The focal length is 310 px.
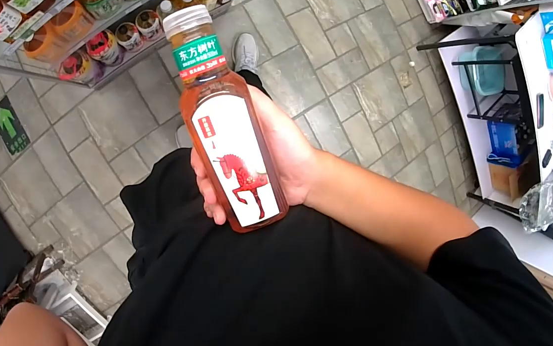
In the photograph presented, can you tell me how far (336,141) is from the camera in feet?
4.984

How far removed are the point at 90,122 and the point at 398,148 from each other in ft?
5.316

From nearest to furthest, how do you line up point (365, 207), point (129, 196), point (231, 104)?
point (231, 104), point (365, 207), point (129, 196)

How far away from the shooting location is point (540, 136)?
3.447ft

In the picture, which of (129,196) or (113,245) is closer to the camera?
(129,196)

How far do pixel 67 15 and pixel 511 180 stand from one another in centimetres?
223.1

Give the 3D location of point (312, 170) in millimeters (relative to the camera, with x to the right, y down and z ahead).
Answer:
(36, -3, 304)

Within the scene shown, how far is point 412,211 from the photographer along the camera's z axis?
12.12 inches

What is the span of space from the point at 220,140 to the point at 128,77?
1.185 metres

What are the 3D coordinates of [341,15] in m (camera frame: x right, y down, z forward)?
(0.333, -0.805, 1.400)

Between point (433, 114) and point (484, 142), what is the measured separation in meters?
0.439

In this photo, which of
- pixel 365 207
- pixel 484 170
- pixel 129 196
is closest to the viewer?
pixel 365 207

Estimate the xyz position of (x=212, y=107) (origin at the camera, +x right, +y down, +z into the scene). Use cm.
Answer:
(-5.0, -5.0, 23.0)

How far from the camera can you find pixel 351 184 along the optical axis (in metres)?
0.316

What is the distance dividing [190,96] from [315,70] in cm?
127.5

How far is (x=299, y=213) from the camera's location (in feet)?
1.059

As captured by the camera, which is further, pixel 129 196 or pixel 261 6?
pixel 261 6

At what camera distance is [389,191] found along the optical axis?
315mm

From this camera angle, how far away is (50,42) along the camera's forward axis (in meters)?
0.583

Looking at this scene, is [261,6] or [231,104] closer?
[231,104]

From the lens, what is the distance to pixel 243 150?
24.9 centimetres

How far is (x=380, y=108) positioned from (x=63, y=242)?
179.4cm

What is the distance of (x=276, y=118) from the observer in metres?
0.283
